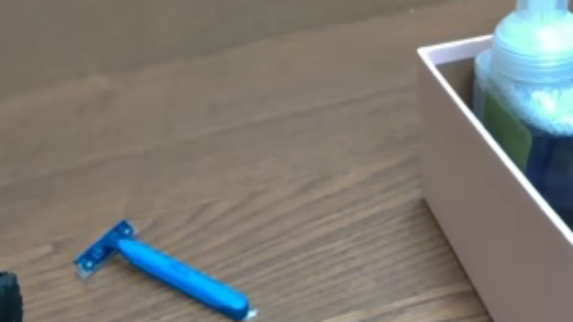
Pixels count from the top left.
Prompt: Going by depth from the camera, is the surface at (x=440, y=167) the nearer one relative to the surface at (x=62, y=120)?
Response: Yes.

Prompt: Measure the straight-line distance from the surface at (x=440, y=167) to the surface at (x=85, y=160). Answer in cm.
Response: 28.3 cm.

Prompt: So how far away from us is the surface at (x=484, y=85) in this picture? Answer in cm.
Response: 29.9 cm.

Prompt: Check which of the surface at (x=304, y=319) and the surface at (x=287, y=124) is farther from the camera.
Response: The surface at (x=287, y=124).

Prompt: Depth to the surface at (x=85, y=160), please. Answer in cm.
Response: 47.9 cm.

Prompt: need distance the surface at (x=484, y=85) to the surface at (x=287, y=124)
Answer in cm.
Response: 20.3 cm.

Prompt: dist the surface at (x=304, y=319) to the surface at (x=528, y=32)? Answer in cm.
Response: 17.9 cm.

